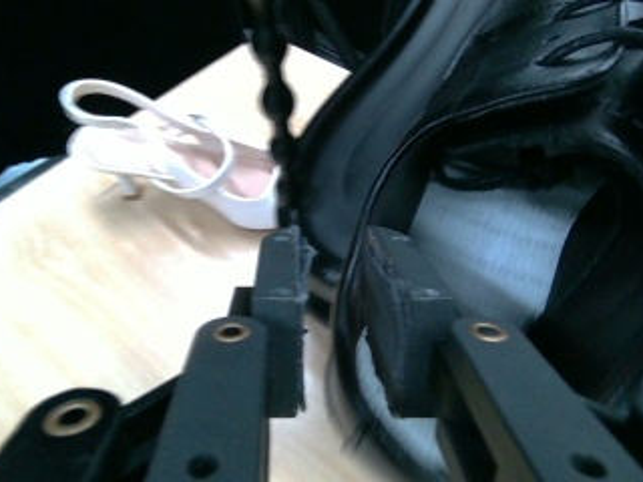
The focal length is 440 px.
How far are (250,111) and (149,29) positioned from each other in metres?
0.570

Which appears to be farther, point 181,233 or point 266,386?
point 181,233

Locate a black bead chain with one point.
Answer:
(276,91)

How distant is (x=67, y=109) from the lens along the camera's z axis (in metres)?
0.300

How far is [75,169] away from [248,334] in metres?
0.423

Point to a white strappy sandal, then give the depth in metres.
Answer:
(175, 159), 0.327 metres

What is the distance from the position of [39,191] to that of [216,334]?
420 millimetres

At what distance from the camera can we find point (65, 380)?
0.979 feet

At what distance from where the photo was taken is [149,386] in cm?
29.5

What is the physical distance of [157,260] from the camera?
35.3 centimetres

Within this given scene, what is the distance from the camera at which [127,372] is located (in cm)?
30.1

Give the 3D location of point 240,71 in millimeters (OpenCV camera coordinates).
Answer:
(-94, -194, 494)

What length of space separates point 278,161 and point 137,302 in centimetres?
19.0

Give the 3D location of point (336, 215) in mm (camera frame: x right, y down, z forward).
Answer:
(8, -14, 239)

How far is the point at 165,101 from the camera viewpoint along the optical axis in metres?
0.469

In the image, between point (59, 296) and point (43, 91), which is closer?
point (59, 296)

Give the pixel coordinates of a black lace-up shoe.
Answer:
(517,250)

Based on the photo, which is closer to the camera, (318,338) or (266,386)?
(266,386)

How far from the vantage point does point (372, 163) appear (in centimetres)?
23.4

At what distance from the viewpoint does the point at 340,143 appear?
239mm
